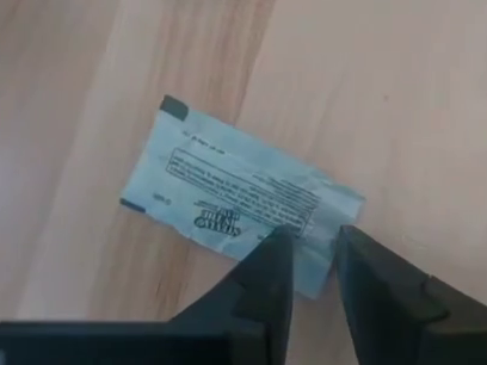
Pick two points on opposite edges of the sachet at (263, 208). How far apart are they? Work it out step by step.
Real size ≈ 4.4 cm
Edge pixels: (145, 149), (333, 243)
Size in pixels = √((333 − 145)² + (243 − 149)²) = 210 px
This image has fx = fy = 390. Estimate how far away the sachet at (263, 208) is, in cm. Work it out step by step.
Distance from the camera = focal length × real size ÷ size in pixels = 390 × 4.4 ÷ 210 = 8.2 cm
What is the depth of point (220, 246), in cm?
7.9
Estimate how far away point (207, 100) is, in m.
0.08
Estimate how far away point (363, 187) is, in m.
0.08
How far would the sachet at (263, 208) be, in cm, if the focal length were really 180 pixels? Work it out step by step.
Distance from the camera = focal length × real size ÷ size in pixels = 180 × 4.4 ÷ 210 = 3.8 cm
